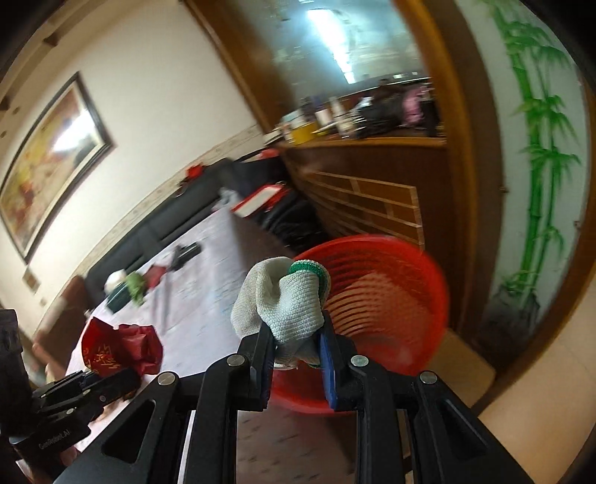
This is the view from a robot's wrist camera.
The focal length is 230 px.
Input: From where the camera stands, is the green cuff or the point at (166, 419) closer?
Output: point at (166, 419)
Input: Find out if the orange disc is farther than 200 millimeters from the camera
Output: no orange disc in this image
